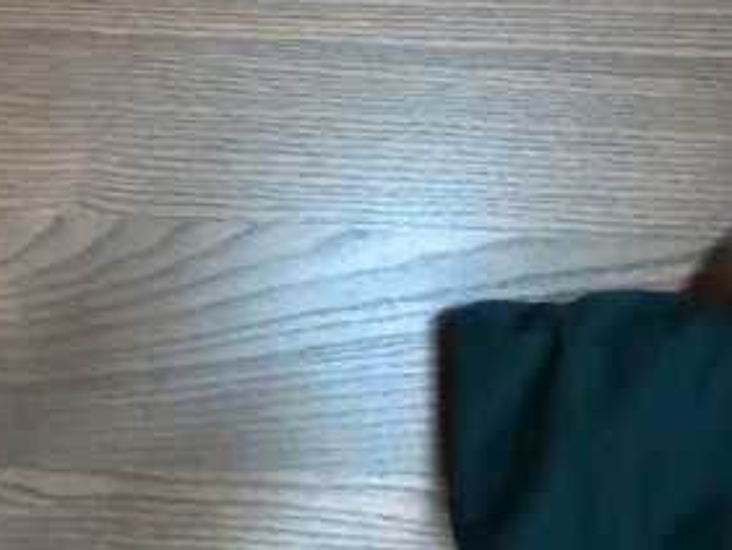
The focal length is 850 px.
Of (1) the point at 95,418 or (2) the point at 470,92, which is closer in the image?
(1) the point at 95,418

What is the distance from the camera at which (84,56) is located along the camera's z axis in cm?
40.2

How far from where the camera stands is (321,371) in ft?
1.344

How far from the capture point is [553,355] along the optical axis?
412 millimetres

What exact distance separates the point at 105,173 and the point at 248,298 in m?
0.092

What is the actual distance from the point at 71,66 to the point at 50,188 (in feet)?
0.198

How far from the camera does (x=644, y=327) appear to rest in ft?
1.367

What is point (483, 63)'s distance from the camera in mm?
434

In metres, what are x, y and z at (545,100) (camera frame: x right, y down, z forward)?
(0.087, -0.086, 0.438)

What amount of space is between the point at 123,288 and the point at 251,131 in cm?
9.8

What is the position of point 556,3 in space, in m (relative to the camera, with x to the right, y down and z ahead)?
(0.093, -0.135, 0.443)

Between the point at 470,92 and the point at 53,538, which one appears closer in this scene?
the point at 53,538

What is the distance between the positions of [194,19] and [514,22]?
0.159m

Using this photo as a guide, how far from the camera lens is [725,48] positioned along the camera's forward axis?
0.456 meters

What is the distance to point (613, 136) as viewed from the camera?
0.442m

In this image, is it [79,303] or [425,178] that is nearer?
[79,303]

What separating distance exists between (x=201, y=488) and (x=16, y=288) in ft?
0.429

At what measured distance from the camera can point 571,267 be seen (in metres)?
0.434

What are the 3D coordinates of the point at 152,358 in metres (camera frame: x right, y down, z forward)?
(-0.103, 0.040, 0.396)

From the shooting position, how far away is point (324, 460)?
406mm

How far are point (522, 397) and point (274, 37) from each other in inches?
8.31
